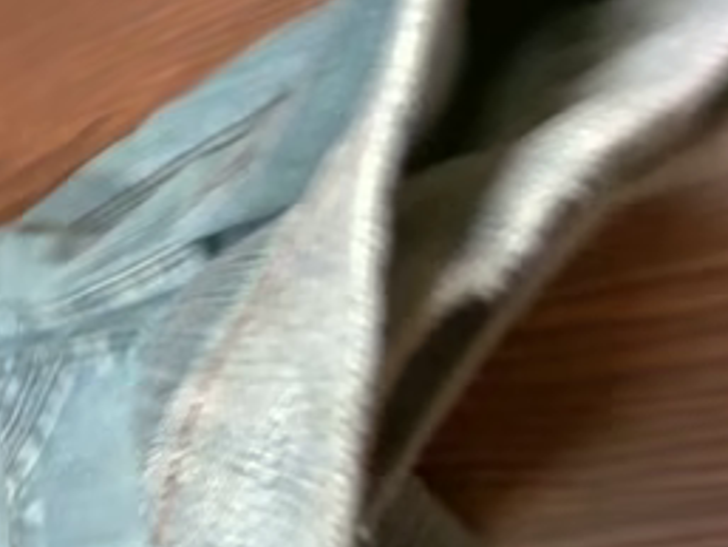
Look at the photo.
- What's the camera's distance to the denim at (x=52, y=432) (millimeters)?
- 388 mm
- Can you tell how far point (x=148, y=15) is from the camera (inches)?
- 15.5 in
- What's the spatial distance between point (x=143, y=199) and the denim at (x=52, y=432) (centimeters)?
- 11.0 cm
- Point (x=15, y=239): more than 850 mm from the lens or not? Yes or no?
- no
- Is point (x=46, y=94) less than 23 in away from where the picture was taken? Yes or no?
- yes
